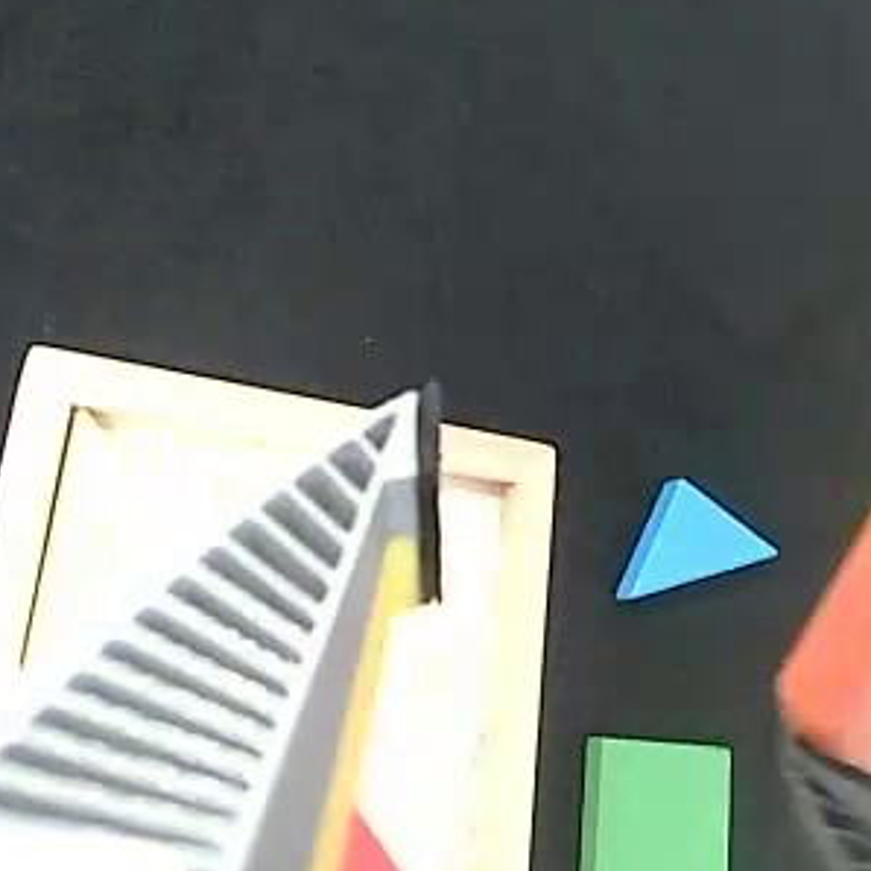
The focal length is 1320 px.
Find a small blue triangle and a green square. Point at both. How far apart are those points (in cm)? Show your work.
Small blue triangle: pixel (694, 545), depth: about 34.1 cm
Green square: pixel (656, 822), depth: about 30.7 cm
Gap in the image plane: about 5.8 cm
Depth gap = 34.1 - 30.7 = 3.4 cm
Straight-line distance = sqrt(gap in the image plane^2 + depth gap^2) = sqrt(5.8^2 + 3.4^2) = 6.7 cm
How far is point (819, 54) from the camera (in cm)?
42.9
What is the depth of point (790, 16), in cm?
42.8
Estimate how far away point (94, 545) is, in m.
0.27
